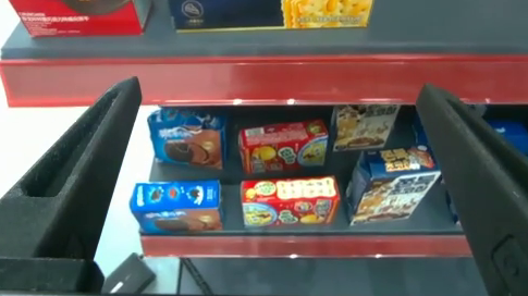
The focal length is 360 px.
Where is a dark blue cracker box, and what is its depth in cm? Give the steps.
Location: (176, 207)
Opposite edges: (131, 208), (220, 206)
Apparent size = sqrt((220 - 131)**2 + (208 - 206)**2) = 89 px
Real size ~ 12.5 cm
Distance = focal length * real size / apparent size = 360 * 12.5 / 89 = 50.6 cm
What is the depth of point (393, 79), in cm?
26.7
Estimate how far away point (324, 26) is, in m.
0.270
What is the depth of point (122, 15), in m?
0.267
